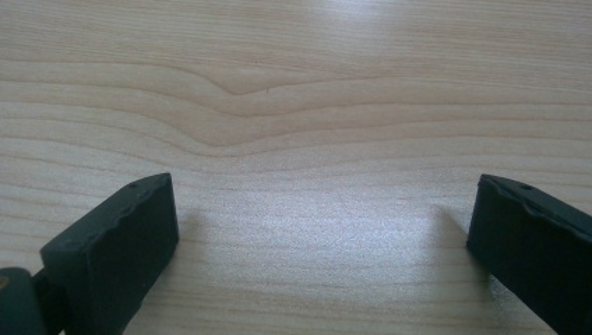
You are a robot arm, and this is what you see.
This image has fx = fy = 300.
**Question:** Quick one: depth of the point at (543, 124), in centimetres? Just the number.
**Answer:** 13.6

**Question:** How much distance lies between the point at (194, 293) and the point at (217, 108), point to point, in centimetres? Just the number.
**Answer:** 7.8

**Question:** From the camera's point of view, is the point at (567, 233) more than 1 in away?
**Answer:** yep

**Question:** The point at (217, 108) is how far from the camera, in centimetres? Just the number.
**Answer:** 13.8

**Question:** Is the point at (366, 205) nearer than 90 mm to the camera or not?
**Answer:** nope

